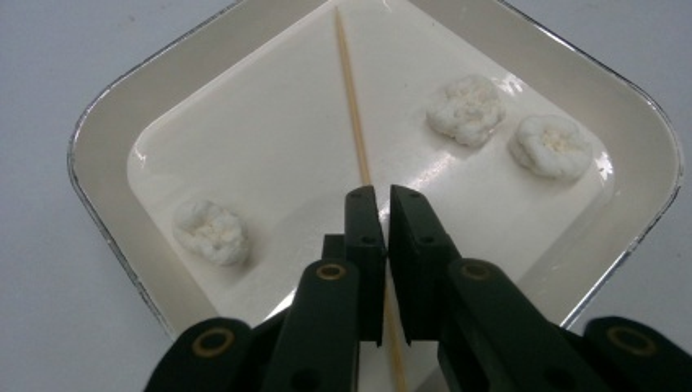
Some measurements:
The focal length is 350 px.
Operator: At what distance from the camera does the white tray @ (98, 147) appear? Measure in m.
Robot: 0.119
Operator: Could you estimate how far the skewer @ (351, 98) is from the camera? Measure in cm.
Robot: 13.3
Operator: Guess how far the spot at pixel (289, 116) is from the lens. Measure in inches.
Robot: 5.2
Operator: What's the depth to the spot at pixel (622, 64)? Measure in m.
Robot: 0.136
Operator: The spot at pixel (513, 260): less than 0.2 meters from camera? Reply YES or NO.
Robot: YES.
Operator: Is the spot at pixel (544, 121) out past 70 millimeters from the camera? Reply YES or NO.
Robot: YES.
